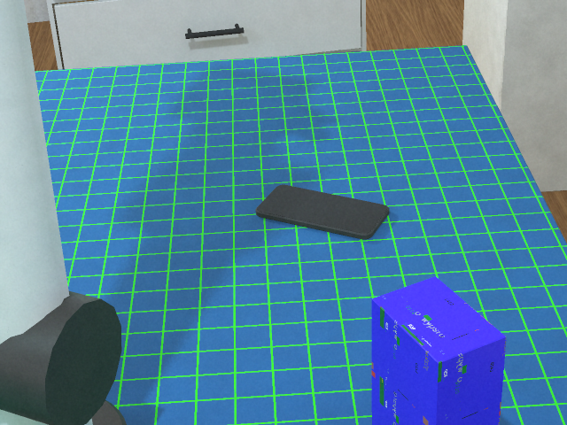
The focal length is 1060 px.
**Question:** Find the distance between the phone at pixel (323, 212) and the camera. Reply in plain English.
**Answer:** Close to 1.27 m.

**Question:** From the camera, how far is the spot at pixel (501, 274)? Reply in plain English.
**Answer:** 1.16 m, roughly.

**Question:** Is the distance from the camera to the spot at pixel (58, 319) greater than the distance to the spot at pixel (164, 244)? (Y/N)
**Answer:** N.

